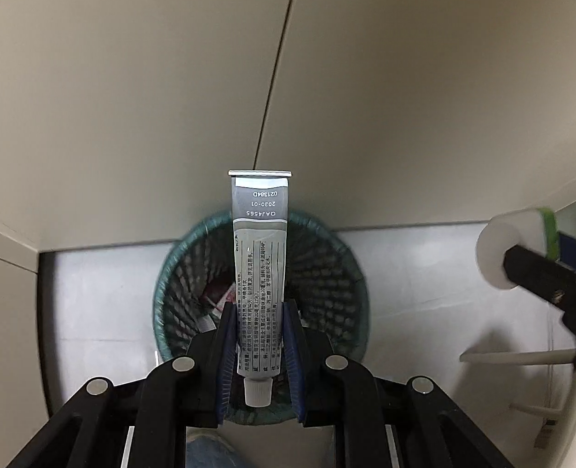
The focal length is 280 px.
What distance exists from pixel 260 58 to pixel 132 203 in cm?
25.3

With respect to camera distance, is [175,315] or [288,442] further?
[288,442]

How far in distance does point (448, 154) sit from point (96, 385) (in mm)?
385

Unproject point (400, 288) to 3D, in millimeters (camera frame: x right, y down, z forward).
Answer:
(282, 133, 662)

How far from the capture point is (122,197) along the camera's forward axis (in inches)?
11.84

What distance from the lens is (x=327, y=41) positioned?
15.1cm

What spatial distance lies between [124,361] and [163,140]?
0.491 m

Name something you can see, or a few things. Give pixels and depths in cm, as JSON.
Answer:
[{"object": "bottle", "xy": [497, 255], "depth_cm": 12.3}, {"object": "grey-and-white squeezable ointment tube", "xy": [259, 274], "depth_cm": 12.5}]

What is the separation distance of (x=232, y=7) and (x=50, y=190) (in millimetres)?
282

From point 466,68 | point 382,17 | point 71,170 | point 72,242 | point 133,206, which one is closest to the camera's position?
point 382,17

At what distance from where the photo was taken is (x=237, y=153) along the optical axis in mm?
264

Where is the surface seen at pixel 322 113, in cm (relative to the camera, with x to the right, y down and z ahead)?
(3.1, -10.1, 22.5)

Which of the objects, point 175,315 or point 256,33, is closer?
point 256,33

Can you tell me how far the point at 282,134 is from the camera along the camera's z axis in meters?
0.247

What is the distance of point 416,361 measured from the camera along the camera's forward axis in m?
0.617

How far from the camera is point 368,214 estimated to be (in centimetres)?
49.1

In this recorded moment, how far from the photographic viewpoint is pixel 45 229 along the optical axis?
0.322 m

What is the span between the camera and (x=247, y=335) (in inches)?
4.81
